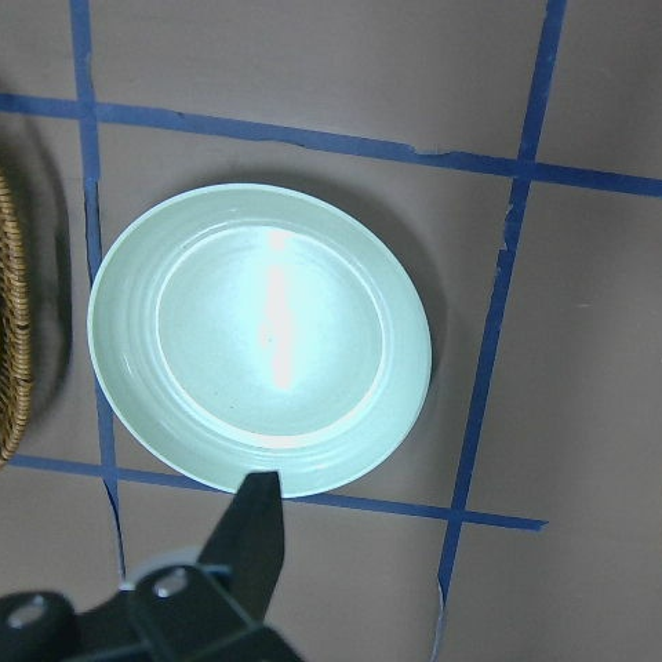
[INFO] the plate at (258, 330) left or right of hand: left
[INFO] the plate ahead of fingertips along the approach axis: 23 cm
